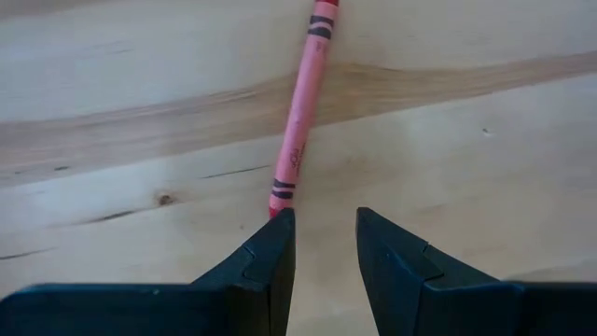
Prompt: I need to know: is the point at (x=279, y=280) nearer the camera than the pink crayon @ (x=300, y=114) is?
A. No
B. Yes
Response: B

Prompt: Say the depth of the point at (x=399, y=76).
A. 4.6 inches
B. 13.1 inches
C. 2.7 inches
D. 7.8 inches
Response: A

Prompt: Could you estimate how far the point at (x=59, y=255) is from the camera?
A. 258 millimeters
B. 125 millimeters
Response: B

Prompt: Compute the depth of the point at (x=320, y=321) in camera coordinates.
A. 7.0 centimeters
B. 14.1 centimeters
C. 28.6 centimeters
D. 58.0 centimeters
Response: B

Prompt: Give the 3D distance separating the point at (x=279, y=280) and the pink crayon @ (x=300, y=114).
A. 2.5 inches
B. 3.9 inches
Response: A

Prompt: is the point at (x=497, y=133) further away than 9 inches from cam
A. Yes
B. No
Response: B

